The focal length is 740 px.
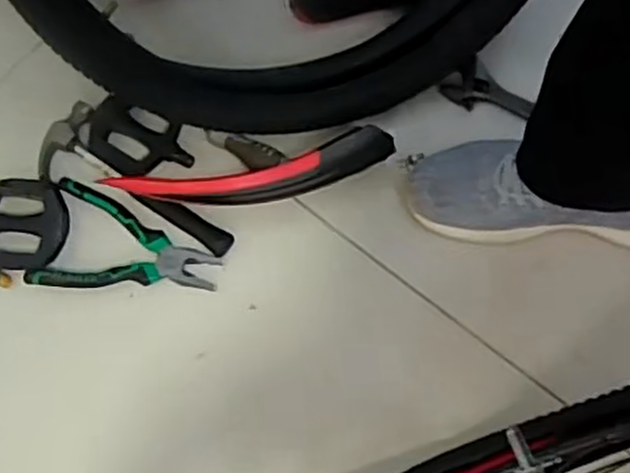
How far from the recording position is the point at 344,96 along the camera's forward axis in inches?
30.31

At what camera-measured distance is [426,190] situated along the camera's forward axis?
2.394 feet

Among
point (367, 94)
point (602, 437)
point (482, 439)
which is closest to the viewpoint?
point (602, 437)

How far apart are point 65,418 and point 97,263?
0.155m

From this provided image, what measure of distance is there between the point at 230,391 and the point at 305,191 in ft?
0.689

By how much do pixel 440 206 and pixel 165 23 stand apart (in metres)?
0.366

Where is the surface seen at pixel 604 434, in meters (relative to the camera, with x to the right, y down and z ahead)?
(0.240, 0.164, 0.617)

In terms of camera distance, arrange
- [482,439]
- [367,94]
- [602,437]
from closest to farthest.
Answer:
[602,437], [482,439], [367,94]

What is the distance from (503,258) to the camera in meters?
0.754

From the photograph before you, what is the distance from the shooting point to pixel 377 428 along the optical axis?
71.4 cm

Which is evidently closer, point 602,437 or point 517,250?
point 602,437

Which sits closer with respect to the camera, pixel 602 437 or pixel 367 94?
pixel 602 437

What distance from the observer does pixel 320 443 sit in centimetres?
71.1

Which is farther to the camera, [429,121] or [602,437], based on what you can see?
[429,121]

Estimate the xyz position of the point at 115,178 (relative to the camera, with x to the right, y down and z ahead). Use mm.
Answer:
(-201, -58, 743)

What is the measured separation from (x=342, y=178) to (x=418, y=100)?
126mm

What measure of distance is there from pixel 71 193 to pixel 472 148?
40.9 centimetres

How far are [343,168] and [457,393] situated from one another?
24.4 cm

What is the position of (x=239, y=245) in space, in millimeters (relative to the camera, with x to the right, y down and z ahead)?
(-76, 9, 750)

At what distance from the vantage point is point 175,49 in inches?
32.01

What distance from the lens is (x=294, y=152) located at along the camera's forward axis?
77.7 centimetres

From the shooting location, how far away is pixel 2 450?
70.0 cm

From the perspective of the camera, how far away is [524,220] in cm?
70.7
